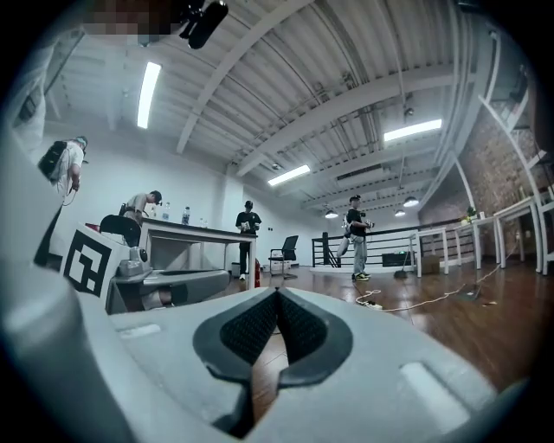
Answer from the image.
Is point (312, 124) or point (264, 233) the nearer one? Point (312, 124).
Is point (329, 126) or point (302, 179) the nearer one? Point (329, 126).
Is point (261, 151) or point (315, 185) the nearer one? Point (261, 151).
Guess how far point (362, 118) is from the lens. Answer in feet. 6.3 ft.
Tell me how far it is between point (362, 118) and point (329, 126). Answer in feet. 2.3 ft.
